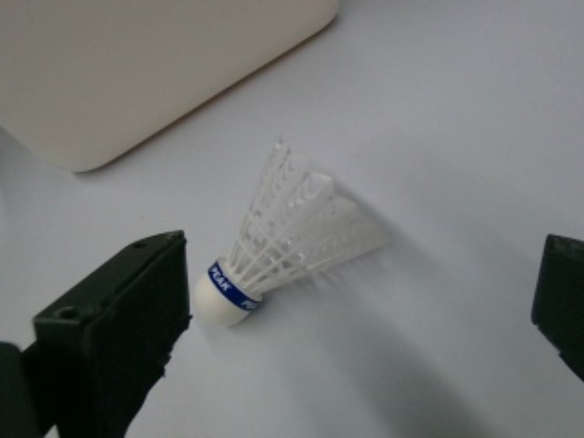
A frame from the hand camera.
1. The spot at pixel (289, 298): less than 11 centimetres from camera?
No
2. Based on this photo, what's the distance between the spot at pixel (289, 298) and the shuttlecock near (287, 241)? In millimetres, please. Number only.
38
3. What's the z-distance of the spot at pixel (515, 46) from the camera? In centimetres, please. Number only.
23.0
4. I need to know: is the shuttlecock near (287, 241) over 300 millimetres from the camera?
No
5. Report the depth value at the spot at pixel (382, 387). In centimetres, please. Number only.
14.4
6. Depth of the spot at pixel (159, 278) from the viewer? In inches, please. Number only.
3.1
